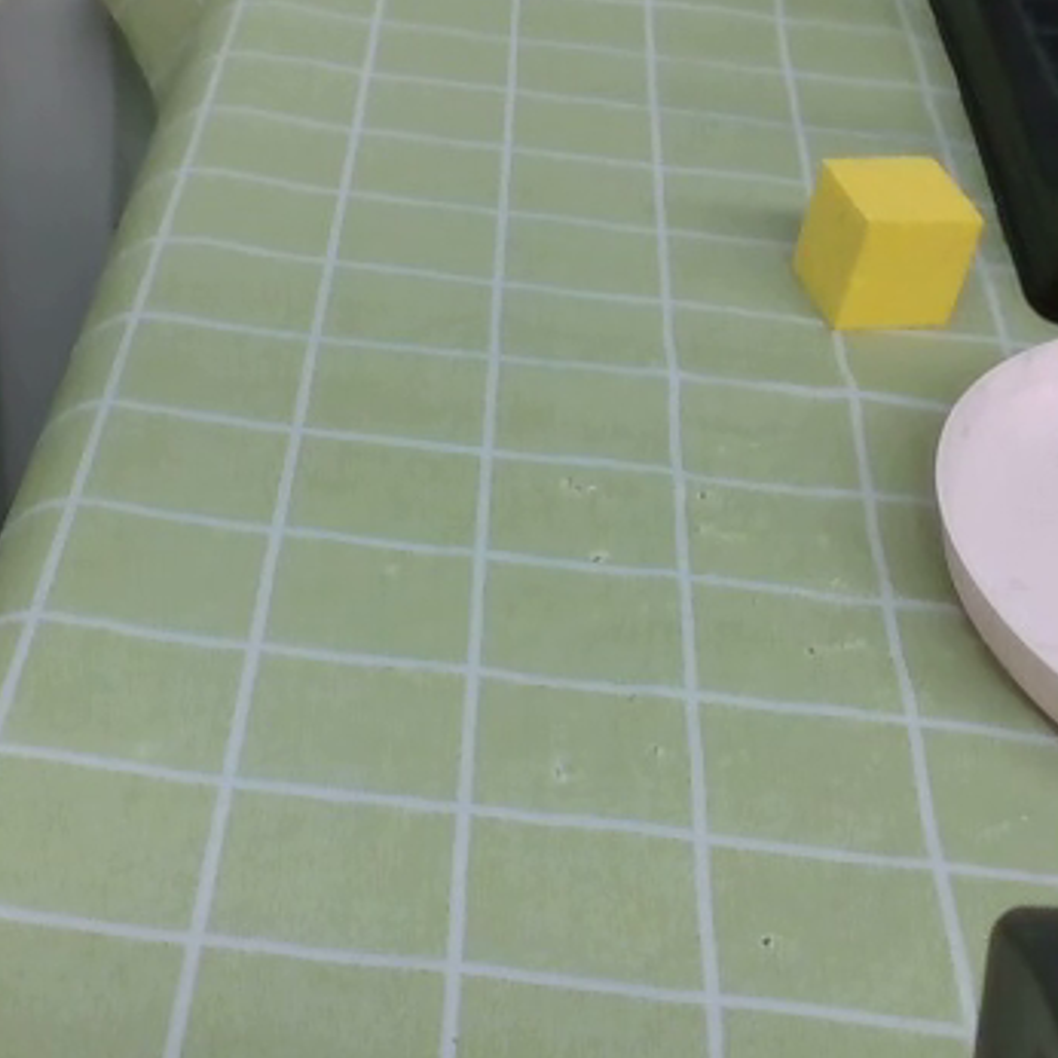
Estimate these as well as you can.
<question>To tow the yellow cube near (x=891, y=230) further from the centre of the photo, which side of it should the rope be tied to, left or right?</question>
<answer>right</answer>
<question>Which way should the gripper drift, right or left, to steer clear of the yellow cube near (x=891, y=230)?</question>
<answer>left</answer>
